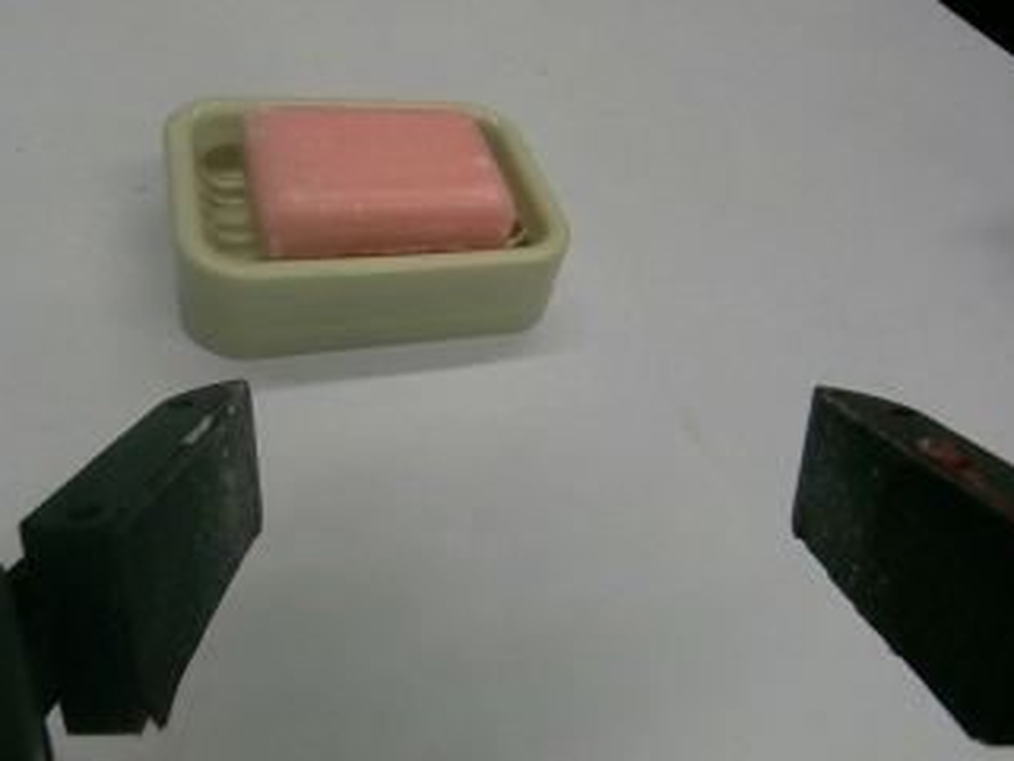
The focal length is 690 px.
What's the camera's distance to the soap at 375,179? No need to be exact. Spell it out.

Two hundred millimetres

What's your best estimate of how long the soap at 375,179 is? No need to be exact. Spell it out.

Seventy-six millimetres

